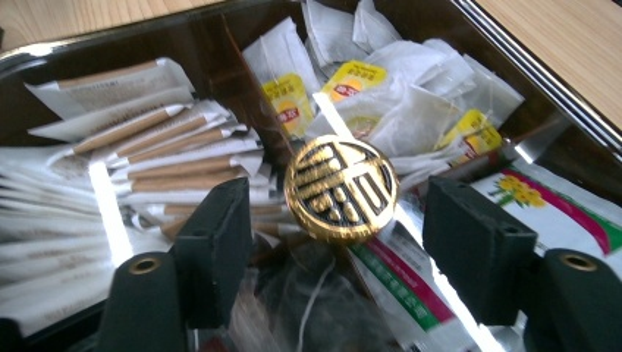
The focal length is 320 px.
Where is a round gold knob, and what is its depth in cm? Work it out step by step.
Location: (341, 189)
Opposite edges: (285, 182), (396, 195)
Span in pixels = sqrt((396 - 285)^2 + (195 - 182)^2) = 112 px
True span ≈ 3.1 cm
Distance from the camera = focal length * true span / span in pixels = 320 * 3.1 / 112 = 8.9 cm
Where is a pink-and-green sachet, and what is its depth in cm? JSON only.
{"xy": [564, 198], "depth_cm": 14.2}
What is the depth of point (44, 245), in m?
0.109
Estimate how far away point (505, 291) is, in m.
0.068
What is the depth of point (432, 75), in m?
0.160
